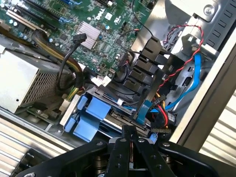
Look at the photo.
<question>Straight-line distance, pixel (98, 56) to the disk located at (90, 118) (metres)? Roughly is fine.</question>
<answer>0.16</answer>
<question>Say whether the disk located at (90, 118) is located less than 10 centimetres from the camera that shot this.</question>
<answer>No.</answer>
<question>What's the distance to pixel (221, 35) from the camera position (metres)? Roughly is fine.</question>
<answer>0.24</answer>
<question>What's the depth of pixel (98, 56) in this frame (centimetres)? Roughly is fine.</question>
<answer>31</answer>
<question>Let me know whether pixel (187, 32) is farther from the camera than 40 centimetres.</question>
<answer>No.</answer>
